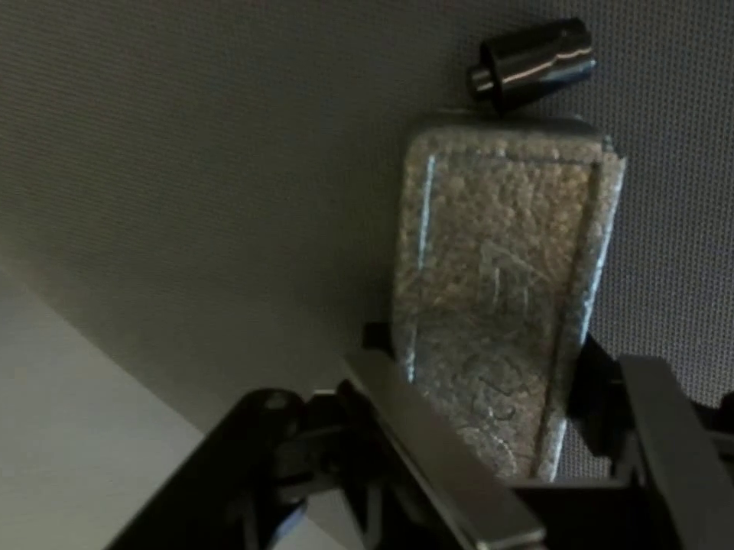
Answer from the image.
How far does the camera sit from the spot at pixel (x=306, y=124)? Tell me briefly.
6.3in or so.
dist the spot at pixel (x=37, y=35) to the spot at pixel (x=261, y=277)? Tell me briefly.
Straight line: 3.6in.
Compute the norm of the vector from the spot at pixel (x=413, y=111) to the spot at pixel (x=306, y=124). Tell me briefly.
Somewhere around 1.2in.
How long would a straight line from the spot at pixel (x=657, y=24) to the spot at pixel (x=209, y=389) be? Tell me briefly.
Best guess: 7.0in.
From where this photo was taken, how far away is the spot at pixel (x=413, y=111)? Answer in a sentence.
The depth is 6.2in.
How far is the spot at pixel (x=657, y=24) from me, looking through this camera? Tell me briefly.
Approximately 5.7in.
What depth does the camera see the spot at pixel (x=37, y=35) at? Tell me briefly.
6.0in or so.
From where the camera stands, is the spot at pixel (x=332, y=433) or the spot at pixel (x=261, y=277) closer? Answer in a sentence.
The spot at pixel (x=332, y=433) is closer to the camera.
